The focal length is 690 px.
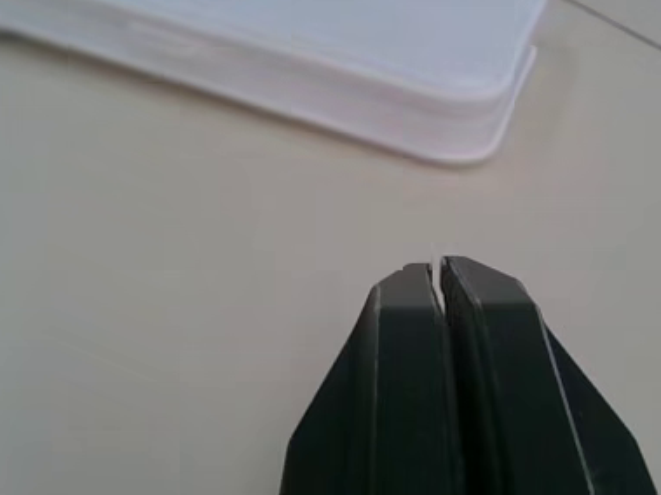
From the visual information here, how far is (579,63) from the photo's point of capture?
21.3 centimetres

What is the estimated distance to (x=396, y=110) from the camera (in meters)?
0.167

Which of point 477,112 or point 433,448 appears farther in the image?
point 477,112

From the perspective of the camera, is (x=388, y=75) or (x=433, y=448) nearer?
(x=433, y=448)

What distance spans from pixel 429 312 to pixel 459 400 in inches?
0.45

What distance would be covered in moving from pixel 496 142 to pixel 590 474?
0.429 feet

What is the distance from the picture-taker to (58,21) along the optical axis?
188mm

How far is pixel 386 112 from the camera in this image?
6.63 inches

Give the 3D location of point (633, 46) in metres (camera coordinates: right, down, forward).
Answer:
(0.102, -0.068, 0.222)

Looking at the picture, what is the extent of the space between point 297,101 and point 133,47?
46 millimetres

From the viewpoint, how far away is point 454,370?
7.0 centimetres

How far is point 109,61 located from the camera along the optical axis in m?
0.192

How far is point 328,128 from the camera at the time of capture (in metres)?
0.179

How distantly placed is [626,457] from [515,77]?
5.44 inches

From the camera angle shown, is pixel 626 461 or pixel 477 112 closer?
pixel 626 461

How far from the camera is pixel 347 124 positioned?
175 mm

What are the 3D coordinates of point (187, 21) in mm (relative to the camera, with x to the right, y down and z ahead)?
(-35, -56, 174)

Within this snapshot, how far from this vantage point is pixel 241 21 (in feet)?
0.561

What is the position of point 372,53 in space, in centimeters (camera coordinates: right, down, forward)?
(1.0, -4.7, 16.5)

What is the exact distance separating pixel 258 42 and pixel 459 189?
0.061 m

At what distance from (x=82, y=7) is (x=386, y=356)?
152 mm
